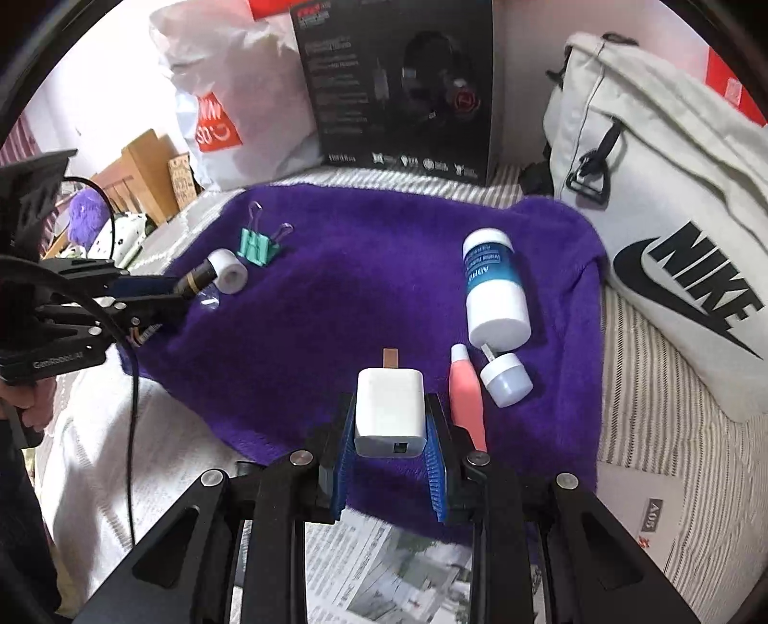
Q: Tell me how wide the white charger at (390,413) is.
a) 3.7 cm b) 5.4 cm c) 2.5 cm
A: c)
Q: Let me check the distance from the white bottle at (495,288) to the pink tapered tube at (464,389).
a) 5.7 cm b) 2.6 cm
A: a)
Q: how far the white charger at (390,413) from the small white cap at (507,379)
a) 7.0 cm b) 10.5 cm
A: a)
